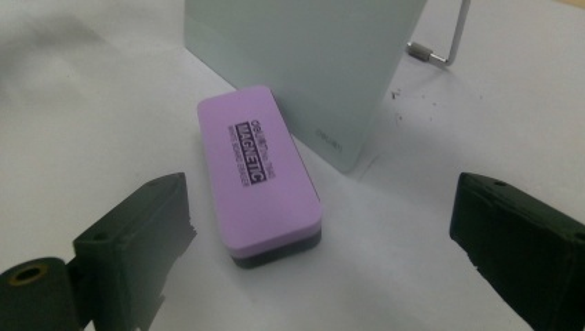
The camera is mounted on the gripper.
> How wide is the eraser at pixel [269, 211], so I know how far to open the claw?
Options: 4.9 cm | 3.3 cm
4.9 cm
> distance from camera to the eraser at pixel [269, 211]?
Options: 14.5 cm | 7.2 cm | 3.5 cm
14.5 cm
